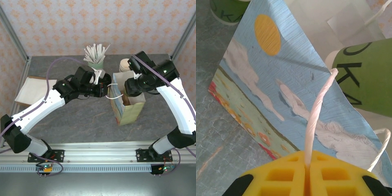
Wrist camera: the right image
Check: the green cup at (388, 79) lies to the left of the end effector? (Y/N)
N

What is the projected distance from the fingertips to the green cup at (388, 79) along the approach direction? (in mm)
50 millimeters

